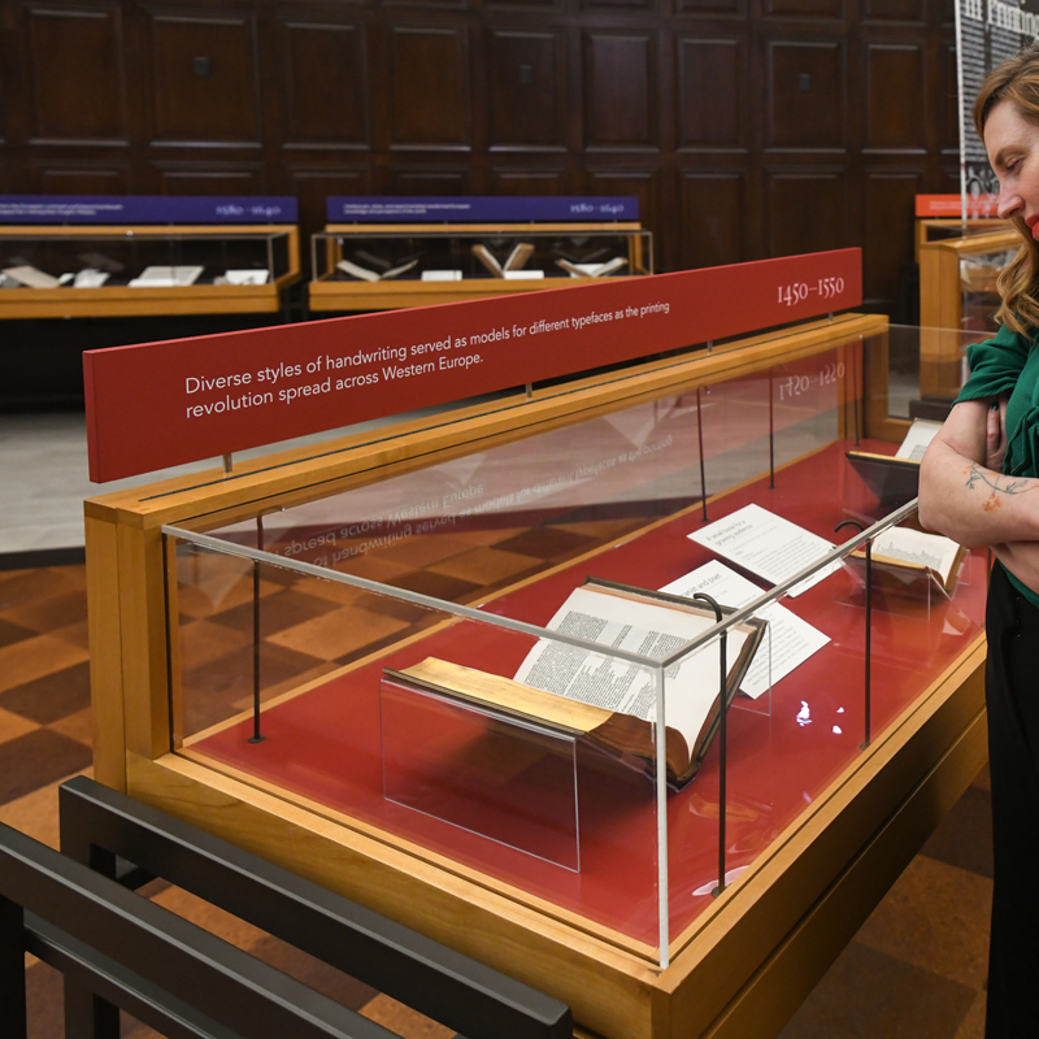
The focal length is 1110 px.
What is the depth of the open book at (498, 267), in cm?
693.0
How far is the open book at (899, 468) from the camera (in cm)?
238.5
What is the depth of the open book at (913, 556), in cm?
190.4
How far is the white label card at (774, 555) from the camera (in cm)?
207.8
